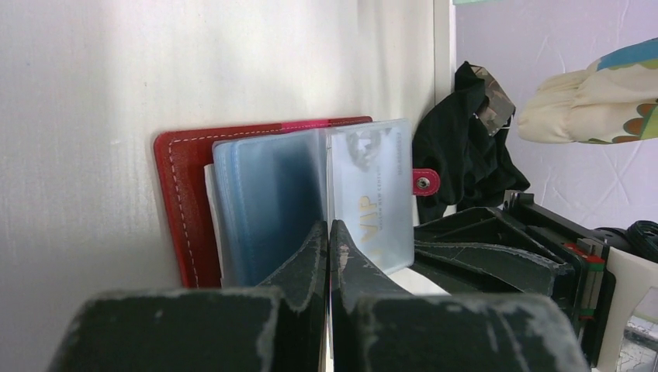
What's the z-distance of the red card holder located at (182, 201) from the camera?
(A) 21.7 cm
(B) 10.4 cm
(B) 10.4 cm

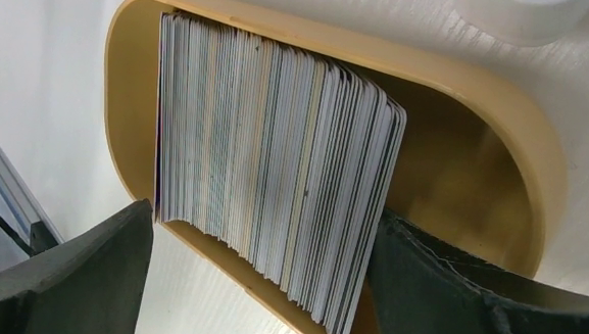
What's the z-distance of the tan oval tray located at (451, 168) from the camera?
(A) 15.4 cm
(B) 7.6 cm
(A) 15.4 cm

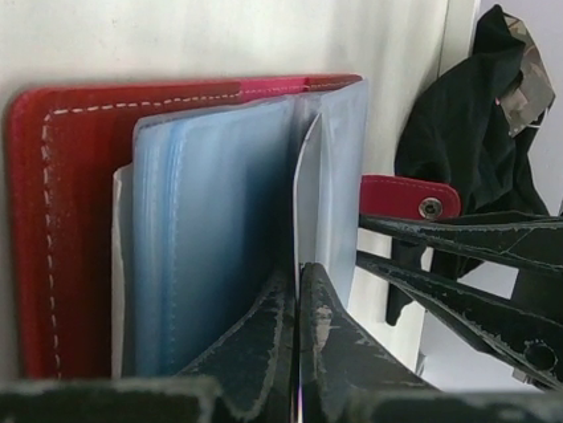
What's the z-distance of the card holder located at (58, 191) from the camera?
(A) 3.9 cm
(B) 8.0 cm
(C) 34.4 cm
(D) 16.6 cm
(B) 8.0 cm

